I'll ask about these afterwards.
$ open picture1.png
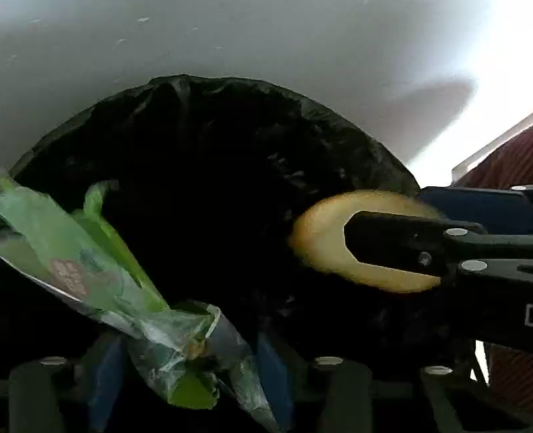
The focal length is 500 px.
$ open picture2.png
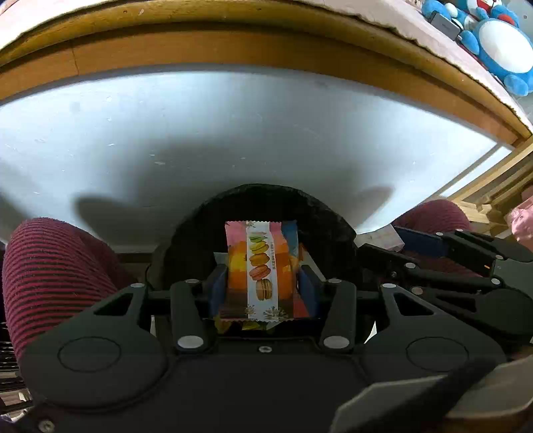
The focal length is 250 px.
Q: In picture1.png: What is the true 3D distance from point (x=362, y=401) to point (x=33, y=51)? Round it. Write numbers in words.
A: Twenty-six centimetres
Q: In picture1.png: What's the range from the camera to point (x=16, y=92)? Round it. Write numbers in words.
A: Twenty-eight centimetres
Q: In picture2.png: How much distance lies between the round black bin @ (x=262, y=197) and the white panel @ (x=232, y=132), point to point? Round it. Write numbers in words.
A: Eleven centimetres
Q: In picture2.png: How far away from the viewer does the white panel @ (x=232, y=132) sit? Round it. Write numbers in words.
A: Twenty-eight centimetres
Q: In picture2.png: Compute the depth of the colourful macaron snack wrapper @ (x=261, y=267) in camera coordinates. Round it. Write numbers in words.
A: Fourteen centimetres
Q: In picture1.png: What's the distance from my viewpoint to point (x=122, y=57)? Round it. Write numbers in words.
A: Twenty-nine centimetres
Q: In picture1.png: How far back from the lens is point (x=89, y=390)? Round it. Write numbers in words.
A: Nine centimetres
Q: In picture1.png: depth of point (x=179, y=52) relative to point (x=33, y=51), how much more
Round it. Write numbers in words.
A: Five centimetres
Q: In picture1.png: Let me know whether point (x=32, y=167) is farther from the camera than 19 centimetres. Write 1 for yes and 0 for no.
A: 1
